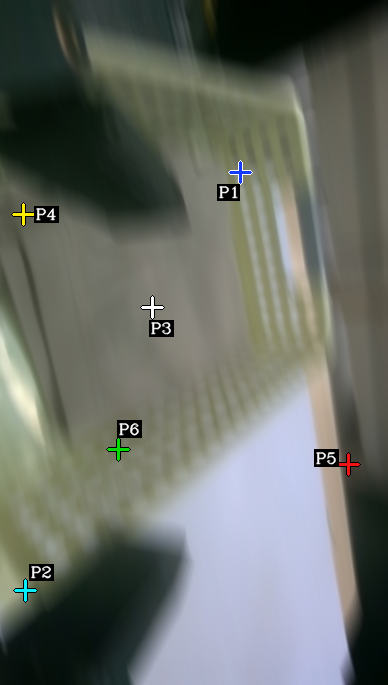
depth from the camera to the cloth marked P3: 24.1 cm.
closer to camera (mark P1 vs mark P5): Mark P1.
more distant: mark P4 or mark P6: Mark P6.
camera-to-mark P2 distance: 13.5 cm.
